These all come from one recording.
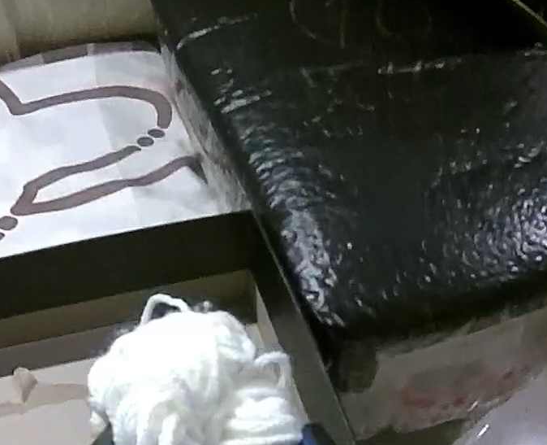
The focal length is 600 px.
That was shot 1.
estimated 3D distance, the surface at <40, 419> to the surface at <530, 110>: 33.1 cm
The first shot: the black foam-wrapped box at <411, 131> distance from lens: 32.8 cm
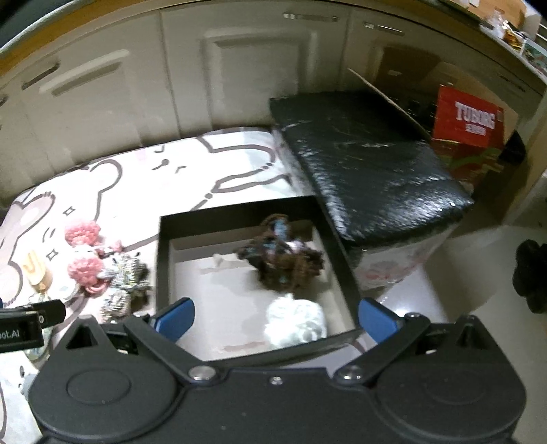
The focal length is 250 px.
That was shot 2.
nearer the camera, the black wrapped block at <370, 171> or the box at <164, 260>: the box
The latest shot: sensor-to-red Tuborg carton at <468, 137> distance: 38.4 cm
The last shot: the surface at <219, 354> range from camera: 25.2 cm
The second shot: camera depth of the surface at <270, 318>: 25.5 cm
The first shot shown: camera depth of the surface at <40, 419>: 27.9 cm
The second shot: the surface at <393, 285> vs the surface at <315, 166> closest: the surface at <315, 166>
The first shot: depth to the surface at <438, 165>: 31.4 cm
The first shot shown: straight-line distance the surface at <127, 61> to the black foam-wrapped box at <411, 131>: 27.2 cm
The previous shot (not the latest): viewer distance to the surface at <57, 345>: 30.8 cm
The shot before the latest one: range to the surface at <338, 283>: 27.2 cm
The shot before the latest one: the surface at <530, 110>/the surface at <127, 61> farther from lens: the surface at <127, 61>
